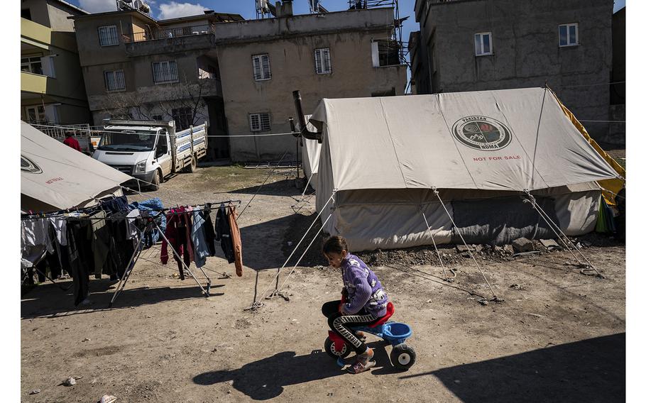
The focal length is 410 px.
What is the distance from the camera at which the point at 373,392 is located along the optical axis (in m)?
3.93

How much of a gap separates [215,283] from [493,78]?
18.0 m

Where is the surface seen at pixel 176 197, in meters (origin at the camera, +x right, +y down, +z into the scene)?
(-5.16, -0.14, 14.27)

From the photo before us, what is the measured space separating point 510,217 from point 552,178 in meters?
1.07

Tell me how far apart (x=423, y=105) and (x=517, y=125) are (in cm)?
201

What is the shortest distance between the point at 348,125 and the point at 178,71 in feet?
64.1

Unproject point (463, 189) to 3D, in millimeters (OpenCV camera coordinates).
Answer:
(2654, -234, 7641)

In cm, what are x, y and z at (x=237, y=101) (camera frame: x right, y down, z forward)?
(-499, -585, 2364)

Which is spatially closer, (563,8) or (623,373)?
(623,373)

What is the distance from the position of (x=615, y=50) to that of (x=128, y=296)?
26.0 m

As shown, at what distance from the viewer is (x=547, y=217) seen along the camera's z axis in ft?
26.0

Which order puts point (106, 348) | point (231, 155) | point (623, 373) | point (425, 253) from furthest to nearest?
point (231, 155) > point (425, 253) > point (106, 348) > point (623, 373)

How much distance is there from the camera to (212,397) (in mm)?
3949

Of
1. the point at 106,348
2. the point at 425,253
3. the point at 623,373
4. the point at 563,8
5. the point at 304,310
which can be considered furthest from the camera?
the point at 563,8

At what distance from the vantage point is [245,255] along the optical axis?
861 centimetres

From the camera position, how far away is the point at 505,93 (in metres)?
9.21

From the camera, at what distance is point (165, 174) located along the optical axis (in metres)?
16.3

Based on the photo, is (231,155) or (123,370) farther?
(231,155)

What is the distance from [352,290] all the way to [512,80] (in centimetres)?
1944

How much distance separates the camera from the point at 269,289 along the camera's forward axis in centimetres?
675

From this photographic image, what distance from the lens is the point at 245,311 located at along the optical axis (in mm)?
5934

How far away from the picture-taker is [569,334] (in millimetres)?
4910

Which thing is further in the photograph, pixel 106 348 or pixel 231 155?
pixel 231 155
